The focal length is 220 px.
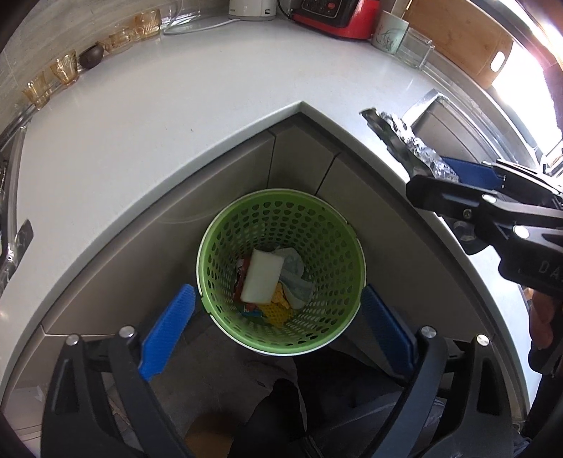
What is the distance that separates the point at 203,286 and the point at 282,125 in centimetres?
25.6

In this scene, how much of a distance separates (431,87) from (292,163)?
1.568 feet

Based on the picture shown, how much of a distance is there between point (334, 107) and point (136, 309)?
48.4 cm

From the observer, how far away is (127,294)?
0.278 meters

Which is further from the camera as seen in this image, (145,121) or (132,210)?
(145,121)

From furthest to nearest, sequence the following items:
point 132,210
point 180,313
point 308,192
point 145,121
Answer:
point 308,192, point 145,121, point 132,210, point 180,313

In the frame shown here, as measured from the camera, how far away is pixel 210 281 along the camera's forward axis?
34.0 centimetres

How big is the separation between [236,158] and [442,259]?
1.028 ft

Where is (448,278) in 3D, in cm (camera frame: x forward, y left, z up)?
(25.0, -24.7, -7.3)

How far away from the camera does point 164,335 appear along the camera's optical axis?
0.074 meters

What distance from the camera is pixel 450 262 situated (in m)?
0.239

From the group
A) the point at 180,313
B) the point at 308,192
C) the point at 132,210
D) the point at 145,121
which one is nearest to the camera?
the point at 180,313

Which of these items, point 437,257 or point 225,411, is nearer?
point 437,257

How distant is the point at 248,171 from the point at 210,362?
899 millimetres

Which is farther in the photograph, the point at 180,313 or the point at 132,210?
the point at 132,210

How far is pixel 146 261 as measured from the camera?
267 mm

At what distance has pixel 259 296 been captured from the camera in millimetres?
477

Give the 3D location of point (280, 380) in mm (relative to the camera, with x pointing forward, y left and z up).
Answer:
(799, 2, -665)

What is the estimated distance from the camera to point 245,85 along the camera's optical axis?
0.252 metres

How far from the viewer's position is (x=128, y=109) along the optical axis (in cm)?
21.4

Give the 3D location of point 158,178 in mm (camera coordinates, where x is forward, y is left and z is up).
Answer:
(180, 115, 47)

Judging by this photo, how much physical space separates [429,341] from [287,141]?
12.54 inches

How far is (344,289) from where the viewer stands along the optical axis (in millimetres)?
381
